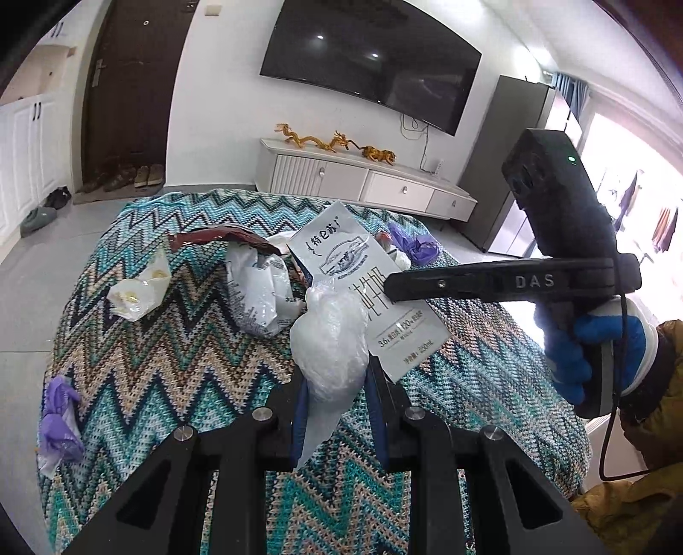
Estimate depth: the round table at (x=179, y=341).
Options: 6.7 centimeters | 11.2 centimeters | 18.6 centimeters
18.6 centimeters
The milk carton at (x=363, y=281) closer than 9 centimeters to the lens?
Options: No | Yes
No
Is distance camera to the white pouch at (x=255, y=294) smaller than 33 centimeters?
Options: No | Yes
Yes
